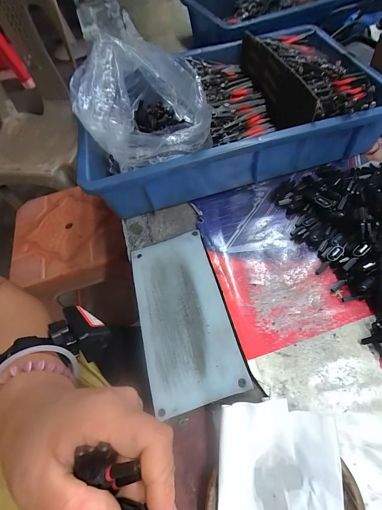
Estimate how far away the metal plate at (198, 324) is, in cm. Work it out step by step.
Edge pixels: (149, 246), (206, 405)
Real span ≈ 19.2 cm
Span in pixels = √((206 - 149)² + (405 - 246)²) = 169 px
Focal length ≈ 250 px
Depth = focal length × real span / span in pixels = 250 × 19.2 / 169 = 28.4 cm
